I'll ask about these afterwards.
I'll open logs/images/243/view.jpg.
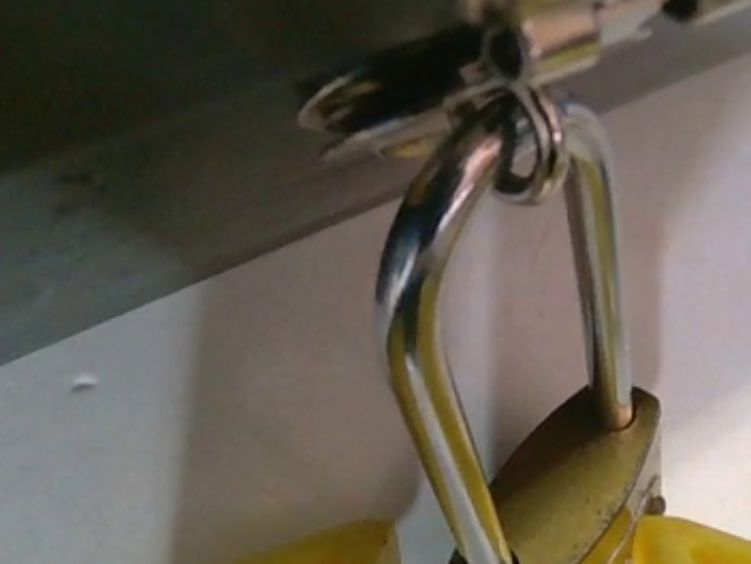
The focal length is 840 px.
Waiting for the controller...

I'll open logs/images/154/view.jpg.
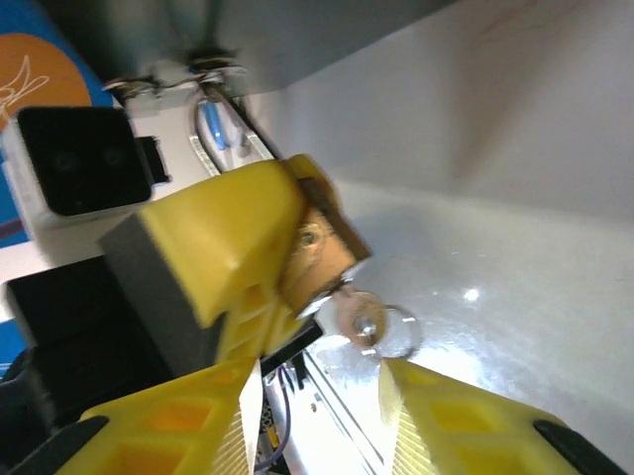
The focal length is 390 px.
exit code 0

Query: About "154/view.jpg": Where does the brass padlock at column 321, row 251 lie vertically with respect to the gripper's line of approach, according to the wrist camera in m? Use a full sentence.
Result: According to the wrist camera, the brass padlock at column 321, row 251 sits relative to the claw's center line at 0.03 m up.
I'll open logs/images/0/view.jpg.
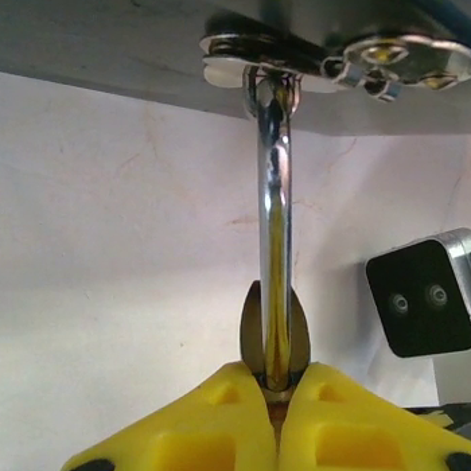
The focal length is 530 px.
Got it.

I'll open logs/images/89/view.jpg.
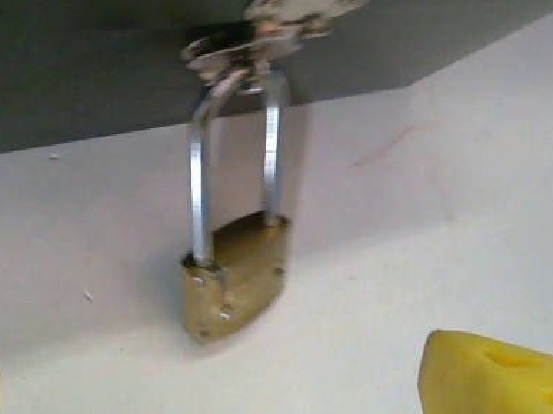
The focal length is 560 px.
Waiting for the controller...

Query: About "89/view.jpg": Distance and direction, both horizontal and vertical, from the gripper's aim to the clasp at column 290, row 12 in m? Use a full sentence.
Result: The horizontal and vertical correction to target the clasp at column 290, row 12 is 0.01 m to the right and 0.05 m up.
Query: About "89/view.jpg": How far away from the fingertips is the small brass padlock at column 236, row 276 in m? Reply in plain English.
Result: Distance from the fingertips to the small brass padlock at column 236, row 276: 0.04 m.
